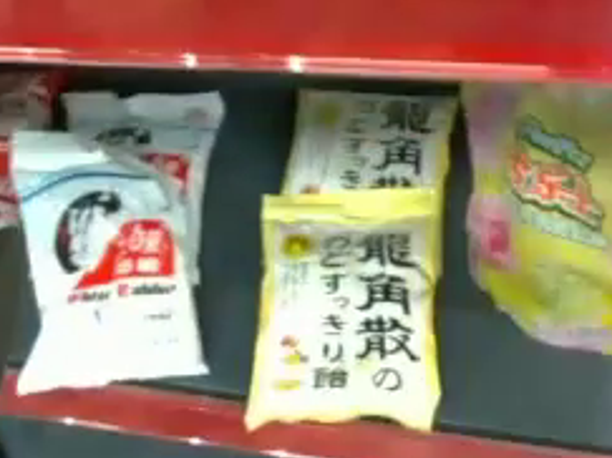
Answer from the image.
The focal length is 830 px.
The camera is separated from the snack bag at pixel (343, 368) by 59.4 centimetres.
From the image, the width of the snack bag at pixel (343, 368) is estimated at 12.5 centimetres.
